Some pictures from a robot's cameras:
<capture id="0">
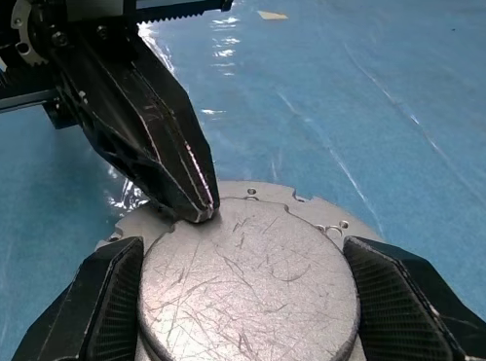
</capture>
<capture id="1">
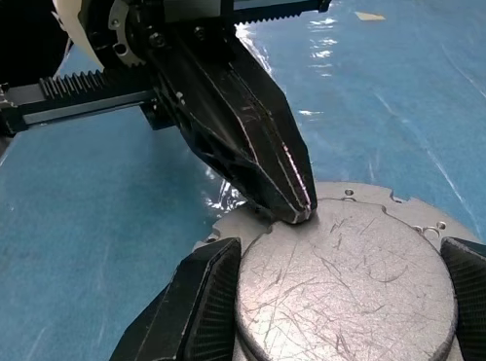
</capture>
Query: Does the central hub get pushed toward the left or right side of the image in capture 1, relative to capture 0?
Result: Right
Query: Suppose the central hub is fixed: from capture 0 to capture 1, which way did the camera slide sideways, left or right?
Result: Left
